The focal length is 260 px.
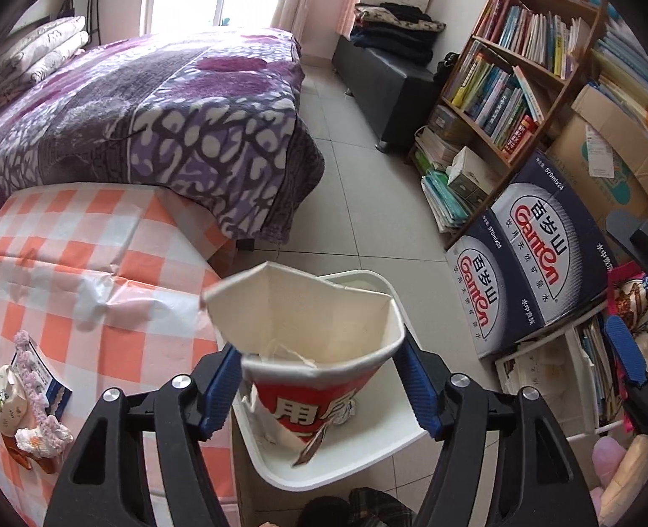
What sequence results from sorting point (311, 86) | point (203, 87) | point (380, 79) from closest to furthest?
point (203, 87), point (380, 79), point (311, 86)

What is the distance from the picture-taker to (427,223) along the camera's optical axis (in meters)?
0.865

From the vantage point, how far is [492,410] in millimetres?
60

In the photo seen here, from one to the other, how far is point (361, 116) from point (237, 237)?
1201mm

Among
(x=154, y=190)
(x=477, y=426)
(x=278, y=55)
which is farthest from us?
(x=278, y=55)

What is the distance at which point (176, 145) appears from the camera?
0.328 metres

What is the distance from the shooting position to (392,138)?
38.98 inches

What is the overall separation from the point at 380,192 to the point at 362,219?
0.182m

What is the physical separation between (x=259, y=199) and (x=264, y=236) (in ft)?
0.280

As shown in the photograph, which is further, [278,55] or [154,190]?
[278,55]

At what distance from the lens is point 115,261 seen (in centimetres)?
24.8

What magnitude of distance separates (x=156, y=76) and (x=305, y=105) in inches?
37.76

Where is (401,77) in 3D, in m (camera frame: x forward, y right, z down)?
(0.769, 0.294, -0.703)

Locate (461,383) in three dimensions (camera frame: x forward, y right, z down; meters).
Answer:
(0.070, 0.045, 0.039)

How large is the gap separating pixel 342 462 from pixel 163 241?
1.136ft

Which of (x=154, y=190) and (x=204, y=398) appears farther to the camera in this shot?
(x=154, y=190)

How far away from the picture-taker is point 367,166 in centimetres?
97.4

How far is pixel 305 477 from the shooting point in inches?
7.56

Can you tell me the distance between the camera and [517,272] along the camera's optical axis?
0.511m

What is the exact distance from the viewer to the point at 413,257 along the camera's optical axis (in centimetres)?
75.6

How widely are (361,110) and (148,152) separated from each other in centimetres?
132.4

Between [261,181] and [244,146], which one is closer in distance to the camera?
[244,146]

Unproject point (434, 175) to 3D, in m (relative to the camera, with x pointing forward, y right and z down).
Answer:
(0.801, 0.378, -0.301)
